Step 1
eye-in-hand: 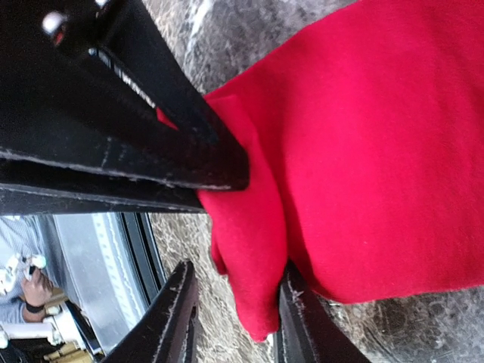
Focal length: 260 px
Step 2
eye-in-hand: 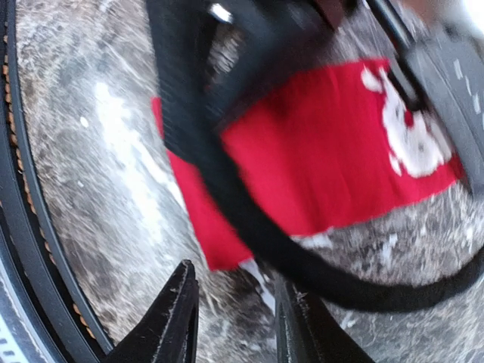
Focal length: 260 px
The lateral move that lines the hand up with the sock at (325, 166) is 0.041 m right.
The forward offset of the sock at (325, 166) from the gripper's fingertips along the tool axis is 0.052 m.
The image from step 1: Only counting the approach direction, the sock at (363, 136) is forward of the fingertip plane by 0.007 m.
